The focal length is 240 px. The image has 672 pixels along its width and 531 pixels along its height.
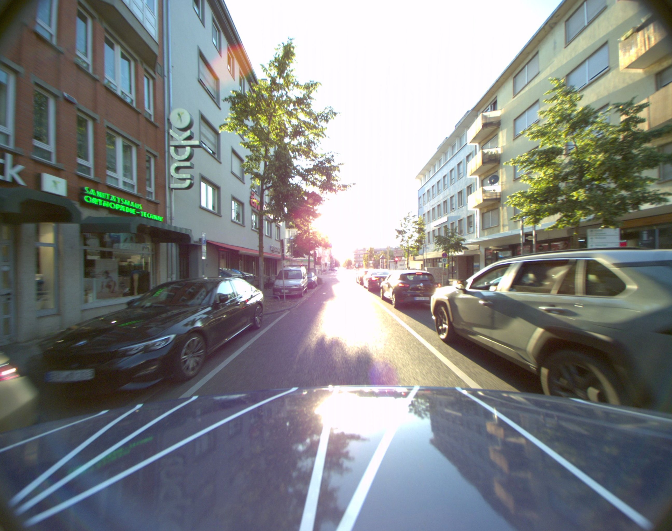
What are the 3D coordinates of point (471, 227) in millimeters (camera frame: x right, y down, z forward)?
(13686, -4148, 23976)

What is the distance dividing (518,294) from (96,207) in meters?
9.64

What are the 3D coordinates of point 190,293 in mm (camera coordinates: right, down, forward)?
(-2862, 489, 4604)

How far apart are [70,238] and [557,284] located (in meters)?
9.65

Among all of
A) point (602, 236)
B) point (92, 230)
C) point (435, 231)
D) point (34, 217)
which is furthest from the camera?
point (435, 231)

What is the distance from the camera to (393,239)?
115 feet

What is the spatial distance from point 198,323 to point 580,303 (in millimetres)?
4811

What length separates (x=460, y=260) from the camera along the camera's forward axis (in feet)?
85.1

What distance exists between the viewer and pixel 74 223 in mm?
4821

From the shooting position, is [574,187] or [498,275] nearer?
[498,275]

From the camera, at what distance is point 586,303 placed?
218 centimetres

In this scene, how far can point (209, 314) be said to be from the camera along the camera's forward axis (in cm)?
422

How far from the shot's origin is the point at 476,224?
22512 mm

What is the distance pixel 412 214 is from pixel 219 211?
2360 centimetres

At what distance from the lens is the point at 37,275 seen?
5.65 meters

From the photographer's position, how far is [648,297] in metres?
1.75

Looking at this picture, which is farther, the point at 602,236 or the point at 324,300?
the point at 324,300

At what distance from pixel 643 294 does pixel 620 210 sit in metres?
8.95

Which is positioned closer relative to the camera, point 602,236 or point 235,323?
point 235,323

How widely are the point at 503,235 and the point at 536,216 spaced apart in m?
8.08

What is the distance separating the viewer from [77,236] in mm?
6008

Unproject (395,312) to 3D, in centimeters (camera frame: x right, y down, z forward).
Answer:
(212, 161, 861)

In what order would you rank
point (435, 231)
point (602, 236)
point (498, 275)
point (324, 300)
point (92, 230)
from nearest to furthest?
point (498, 275)
point (92, 230)
point (602, 236)
point (324, 300)
point (435, 231)
